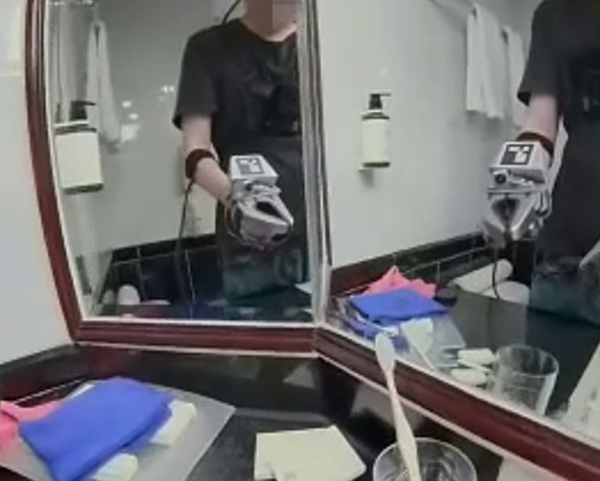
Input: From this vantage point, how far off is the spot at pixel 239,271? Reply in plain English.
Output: Estimated at 99.2 cm.
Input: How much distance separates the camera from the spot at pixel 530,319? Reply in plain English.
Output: It's 65.1 cm away.
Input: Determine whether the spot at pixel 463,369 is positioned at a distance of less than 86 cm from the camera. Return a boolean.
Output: true
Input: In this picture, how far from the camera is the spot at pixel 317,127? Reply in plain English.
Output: That's 36.4 cm.
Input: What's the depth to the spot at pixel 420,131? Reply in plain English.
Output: That's 92.5 cm.
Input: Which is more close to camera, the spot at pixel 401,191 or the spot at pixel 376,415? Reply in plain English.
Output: The spot at pixel 376,415, it seems.
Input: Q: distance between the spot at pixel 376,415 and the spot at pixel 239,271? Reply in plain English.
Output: It's about 72.2 cm.
